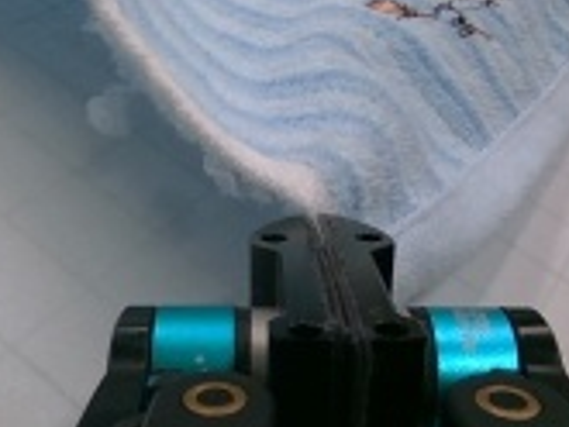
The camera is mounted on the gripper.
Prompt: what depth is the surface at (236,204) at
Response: 166 mm

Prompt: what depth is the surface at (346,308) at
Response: 84 mm

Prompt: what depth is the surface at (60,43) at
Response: 188 mm

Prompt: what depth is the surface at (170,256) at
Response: 150 mm

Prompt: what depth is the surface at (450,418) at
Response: 71 mm

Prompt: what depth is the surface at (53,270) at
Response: 140 mm

